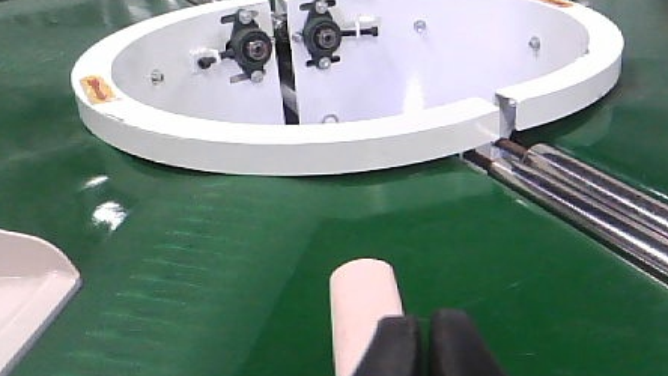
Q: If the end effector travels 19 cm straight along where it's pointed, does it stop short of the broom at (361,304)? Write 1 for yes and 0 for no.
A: 1
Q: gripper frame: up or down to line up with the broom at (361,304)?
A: Down.
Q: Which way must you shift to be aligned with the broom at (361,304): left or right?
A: Left.
